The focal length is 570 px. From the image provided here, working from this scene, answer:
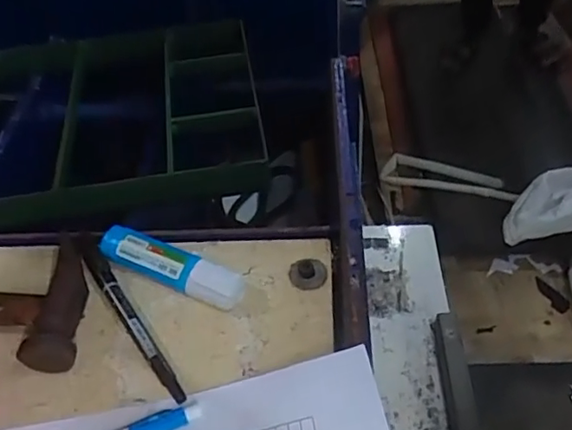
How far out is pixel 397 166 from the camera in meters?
2.140

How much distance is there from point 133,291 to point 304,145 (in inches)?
15.30

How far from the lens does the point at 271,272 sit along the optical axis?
0.359 meters

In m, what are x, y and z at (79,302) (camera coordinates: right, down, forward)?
(-0.122, 0.052, 0.334)

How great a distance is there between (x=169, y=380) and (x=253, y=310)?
0.205 ft

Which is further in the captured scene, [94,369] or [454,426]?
[454,426]

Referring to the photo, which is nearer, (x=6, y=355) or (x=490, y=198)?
(x=6, y=355)

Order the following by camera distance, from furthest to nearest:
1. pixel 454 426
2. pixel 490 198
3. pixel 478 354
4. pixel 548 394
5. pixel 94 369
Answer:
pixel 490 198, pixel 478 354, pixel 548 394, pixel 454 426, pixel 94 369

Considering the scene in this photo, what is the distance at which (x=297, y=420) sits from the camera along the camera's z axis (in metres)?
0.286

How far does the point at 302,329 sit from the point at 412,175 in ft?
6.123

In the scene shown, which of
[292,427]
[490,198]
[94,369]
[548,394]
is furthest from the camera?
[490,198]

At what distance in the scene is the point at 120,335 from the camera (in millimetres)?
334

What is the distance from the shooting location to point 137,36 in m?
0.538

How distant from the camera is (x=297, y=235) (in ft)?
1.223

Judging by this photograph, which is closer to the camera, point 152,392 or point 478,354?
point 152,392

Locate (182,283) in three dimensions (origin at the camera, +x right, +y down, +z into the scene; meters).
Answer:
(-0.063, 0.042, 0.345)

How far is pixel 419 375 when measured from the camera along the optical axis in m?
0.670

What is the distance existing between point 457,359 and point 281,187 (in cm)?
28.9

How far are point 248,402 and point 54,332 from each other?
0.371 feet

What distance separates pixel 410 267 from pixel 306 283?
45.4 centimetres

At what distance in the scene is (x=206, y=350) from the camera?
32.7 centimetres

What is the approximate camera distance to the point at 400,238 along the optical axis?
80.6cm

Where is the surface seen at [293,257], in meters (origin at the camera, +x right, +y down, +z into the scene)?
(0.005, 0.027, 0.367)
